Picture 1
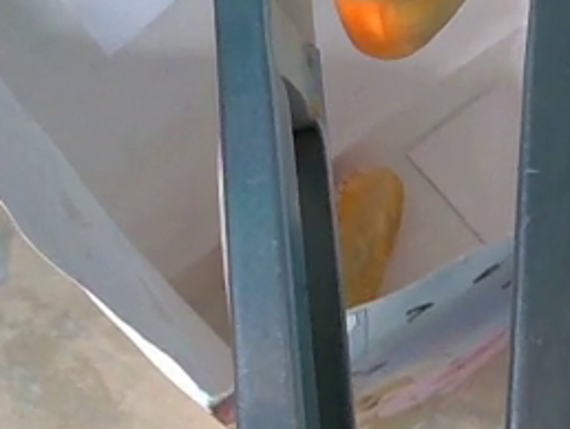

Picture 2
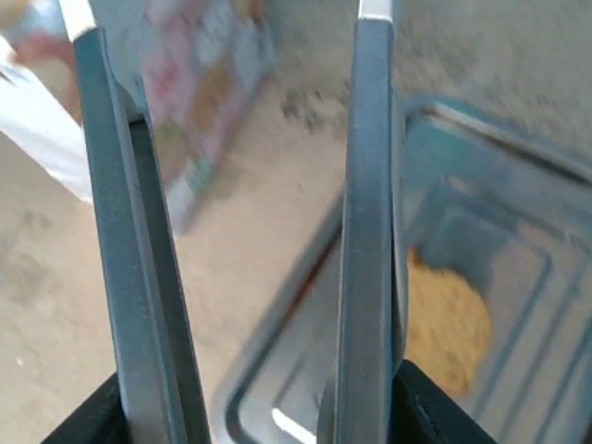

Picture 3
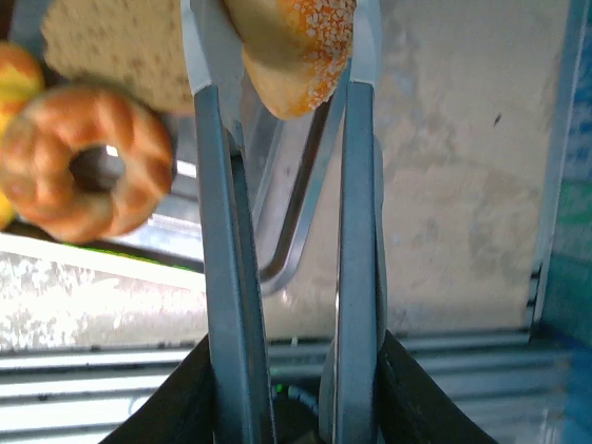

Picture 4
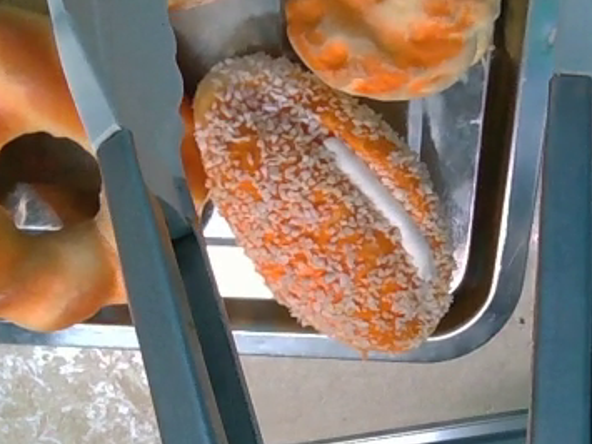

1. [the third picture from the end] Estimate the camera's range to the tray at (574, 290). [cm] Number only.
45.2
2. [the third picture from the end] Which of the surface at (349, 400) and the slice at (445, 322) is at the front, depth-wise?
surface at (349, 400)
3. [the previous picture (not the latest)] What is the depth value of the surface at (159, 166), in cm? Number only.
28.5
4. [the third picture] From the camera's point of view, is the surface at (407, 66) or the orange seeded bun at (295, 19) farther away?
surface at (407, 66)
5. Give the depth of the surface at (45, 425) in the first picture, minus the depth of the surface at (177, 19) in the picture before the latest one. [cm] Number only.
15.6
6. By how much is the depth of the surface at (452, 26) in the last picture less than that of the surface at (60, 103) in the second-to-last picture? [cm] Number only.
6.8
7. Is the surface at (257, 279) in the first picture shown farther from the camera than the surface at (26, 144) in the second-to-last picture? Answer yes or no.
no
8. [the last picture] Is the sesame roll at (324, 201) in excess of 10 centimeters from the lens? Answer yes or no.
yes
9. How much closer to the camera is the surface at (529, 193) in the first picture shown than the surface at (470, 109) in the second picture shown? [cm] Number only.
43.0
